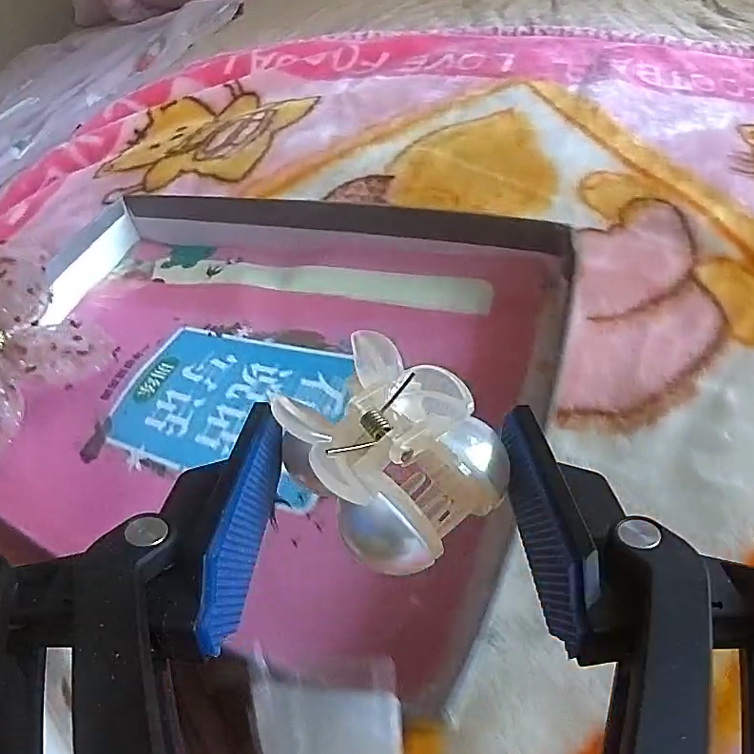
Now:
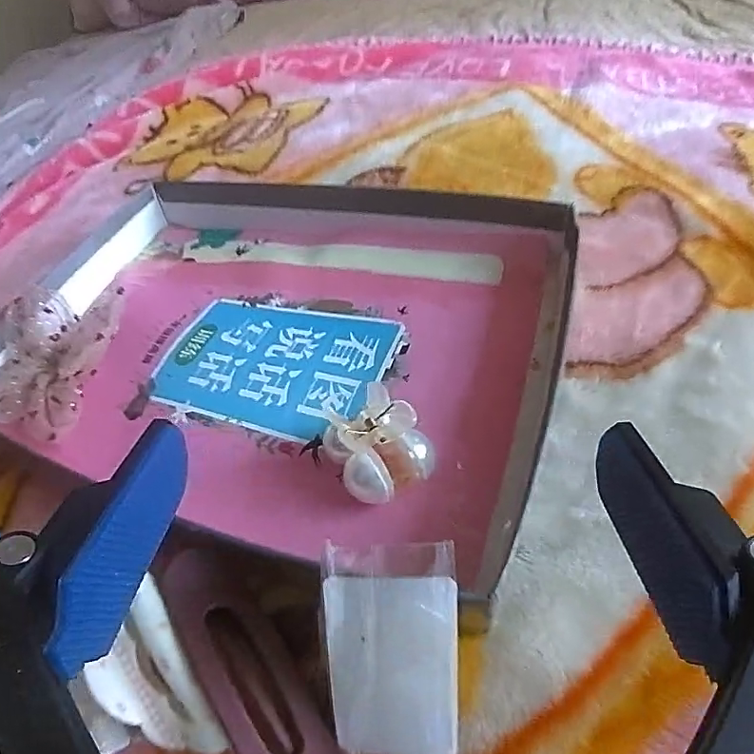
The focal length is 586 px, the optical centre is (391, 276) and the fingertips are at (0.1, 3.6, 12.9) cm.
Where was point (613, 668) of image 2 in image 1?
out of view
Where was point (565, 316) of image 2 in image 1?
[559, 354]
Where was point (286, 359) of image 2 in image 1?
[248, 402]
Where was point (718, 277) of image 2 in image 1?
[735, 306]
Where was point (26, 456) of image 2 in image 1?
out of view
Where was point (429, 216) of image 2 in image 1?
[412, 236]
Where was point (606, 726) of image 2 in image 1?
out of view
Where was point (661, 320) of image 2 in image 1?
[669, 359]
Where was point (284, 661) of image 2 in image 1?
[223, 744]
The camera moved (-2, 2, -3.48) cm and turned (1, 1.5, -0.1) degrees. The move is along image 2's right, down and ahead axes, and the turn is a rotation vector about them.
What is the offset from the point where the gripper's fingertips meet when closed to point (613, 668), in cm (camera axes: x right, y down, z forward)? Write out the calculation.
Same point in image 1: out of view, so can't triangulate
Estimated depth ≈ 15.6 cm
Right of the camera ≈ 7.6 cm
Down from the camera ≈ 13.4 cm
From the fingertips = (right, down, depth) − fingertips = (7.6, 13.4, 15.6) − (0.1, 3.6, 12.9) = (7.5, 9.8, 2.7) cm
If I closed now, would that point be between the fingertips? no
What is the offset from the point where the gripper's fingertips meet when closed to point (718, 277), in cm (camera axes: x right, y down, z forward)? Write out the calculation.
Same point in image 1: (735, 306)
Lens distortion: too large to triangulate
Estimated depth ≈ 30.3 cm
Right of the camera ≈ 19.1 cm
Down from the camera ≈ 0.0 cm
From the fingertips = (right, down, depth) − fingertips = (19.1, 0.0, 30.3) − (0.1, 3.6, 12.9) = (19.0, -3.6, 17.4) cm
If I closed now, would that point be between the fingertips? no
